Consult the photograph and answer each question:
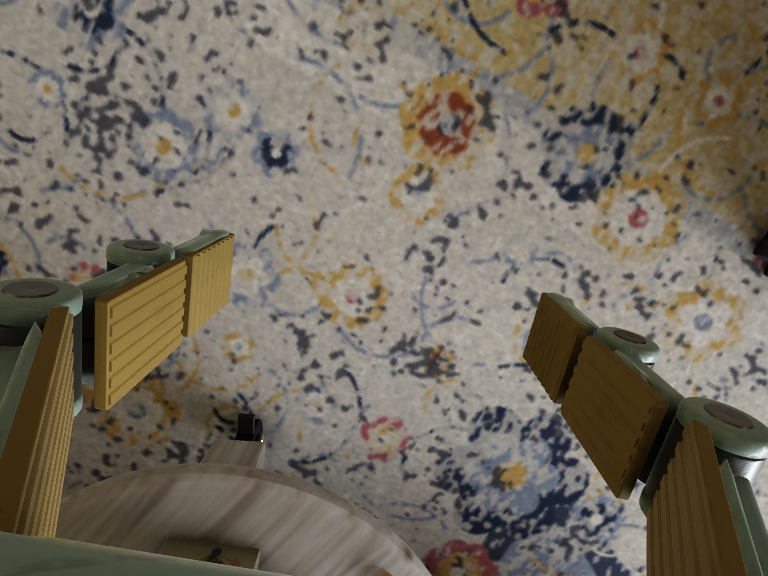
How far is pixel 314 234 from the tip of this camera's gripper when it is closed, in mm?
432

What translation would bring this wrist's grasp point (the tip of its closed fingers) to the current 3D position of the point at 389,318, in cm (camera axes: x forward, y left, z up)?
(44.1, -0.8, -3.3)

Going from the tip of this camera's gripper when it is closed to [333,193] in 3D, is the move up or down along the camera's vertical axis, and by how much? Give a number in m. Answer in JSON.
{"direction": "up", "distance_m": 0.128}

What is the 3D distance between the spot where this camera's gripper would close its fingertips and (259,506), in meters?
0.401

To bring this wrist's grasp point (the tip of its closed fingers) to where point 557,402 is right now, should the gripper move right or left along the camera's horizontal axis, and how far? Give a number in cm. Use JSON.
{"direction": "right", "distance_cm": 6.6}

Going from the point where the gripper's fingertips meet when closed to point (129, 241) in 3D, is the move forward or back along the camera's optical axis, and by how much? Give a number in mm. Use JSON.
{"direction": "back", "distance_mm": 38}

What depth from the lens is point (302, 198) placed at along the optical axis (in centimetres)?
60.5

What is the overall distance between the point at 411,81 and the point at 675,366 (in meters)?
0.526

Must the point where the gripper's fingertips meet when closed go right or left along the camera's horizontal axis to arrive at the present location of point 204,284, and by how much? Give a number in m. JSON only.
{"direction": "left", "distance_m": 0.068}

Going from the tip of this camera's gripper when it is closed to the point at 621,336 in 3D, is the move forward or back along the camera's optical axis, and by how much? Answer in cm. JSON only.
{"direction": "back", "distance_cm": 3.5}

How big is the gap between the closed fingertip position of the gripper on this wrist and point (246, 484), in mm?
389

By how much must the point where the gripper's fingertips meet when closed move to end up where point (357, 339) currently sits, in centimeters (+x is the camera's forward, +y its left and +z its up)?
(44.7, 3.6, -6.2)

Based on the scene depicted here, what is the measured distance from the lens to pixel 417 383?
0.662 meters

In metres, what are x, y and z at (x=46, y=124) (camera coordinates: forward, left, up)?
(0.582, 0.414, 0.201)

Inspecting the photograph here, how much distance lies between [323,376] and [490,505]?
31.9 cm

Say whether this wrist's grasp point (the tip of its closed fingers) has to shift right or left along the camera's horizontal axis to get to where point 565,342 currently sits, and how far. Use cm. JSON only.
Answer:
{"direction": "right", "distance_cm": 6.9}

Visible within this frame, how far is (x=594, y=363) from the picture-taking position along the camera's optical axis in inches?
6.18

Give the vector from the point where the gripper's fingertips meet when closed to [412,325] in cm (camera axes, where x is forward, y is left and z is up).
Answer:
(44.3, -3.9, -4.3)

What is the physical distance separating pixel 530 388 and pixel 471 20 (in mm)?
481

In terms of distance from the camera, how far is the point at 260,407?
0.667m
